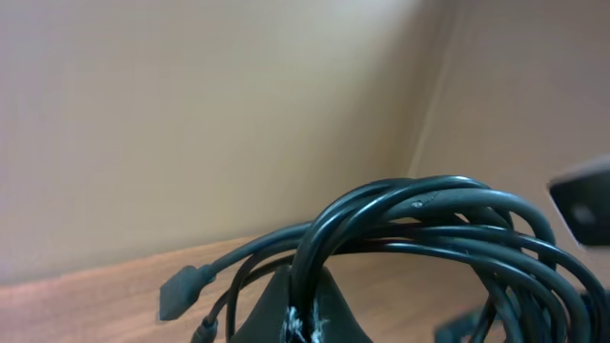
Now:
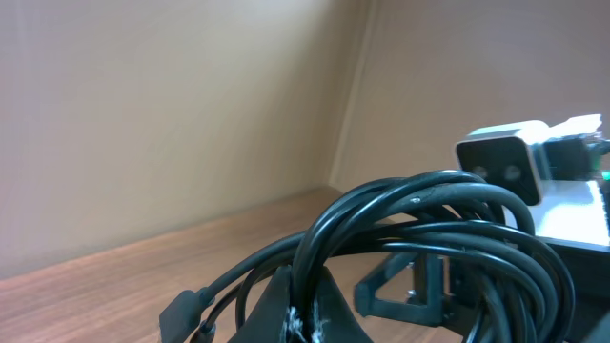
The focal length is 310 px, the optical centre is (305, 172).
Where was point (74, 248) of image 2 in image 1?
[160, 243]
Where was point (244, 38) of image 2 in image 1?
[327, 47]
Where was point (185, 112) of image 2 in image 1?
[266, 120]
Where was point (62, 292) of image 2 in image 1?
[148, 284]
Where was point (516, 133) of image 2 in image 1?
moved
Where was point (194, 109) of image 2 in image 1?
[275, 117]
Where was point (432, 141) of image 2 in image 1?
[529, 159]
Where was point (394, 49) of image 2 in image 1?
[486, 56]
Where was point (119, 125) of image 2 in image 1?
[207, 131]
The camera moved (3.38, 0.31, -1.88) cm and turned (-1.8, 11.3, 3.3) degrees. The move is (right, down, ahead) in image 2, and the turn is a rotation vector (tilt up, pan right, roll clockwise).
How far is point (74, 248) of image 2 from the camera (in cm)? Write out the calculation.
In image 1: (160, 243)
Lens distortion: small
With the camera's turn undone = (160, 243) rotated by (1.8, -11.3, -3.3) degrees = (83, 252)
Disparity in x = 83 - 74 = 9 px, too small to triangulate
Depth by eye ≈ 57.5 cm
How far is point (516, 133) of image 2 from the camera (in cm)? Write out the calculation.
In image 1: it moved, so can't triangulate
Depth by eye ≈ 16.2 cm
